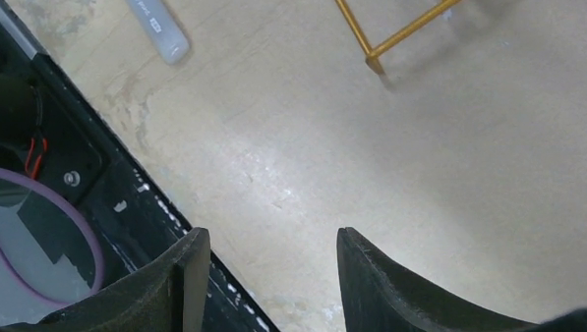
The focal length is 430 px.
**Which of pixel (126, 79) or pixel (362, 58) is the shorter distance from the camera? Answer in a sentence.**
Comparing pixel (126, 79) and pixel (362, 58), the smaller distance from the camera belongs to pixel (362, 58).

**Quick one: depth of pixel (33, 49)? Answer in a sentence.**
In this image, the depth of pixel (33, 49) is roughly 15.2 inches.

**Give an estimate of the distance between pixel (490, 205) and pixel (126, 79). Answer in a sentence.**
The estimated distance from pixel (126, 79) to pixel (490, 205) is 11.4 inches.

